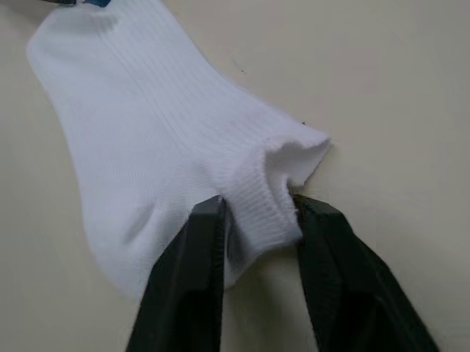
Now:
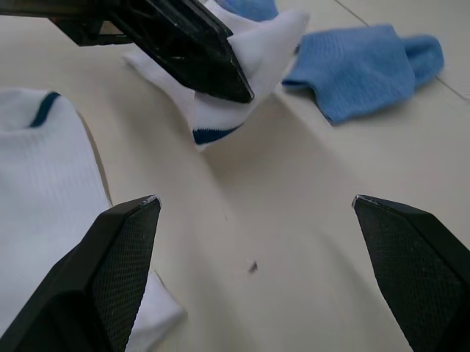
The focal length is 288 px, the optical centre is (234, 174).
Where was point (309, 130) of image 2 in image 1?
out of view
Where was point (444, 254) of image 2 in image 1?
on the gripper
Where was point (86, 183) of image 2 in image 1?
[98, 74]
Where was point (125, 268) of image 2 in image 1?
on the gripper
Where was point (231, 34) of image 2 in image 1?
out of view
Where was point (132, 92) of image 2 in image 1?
out of view
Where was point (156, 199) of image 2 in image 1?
on the gripper
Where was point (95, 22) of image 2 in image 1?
out of view
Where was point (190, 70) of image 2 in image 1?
out of view
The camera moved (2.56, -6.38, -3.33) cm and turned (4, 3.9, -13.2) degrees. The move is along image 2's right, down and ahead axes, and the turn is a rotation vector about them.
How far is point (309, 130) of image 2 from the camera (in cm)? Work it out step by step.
In image 1: out of view, so can't triangulate
Estimated depth: about 21.2 cm
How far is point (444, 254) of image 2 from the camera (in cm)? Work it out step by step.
In image 1: it moves with the camera, so can't triangulate
Estimated depth: about 6.3 cm
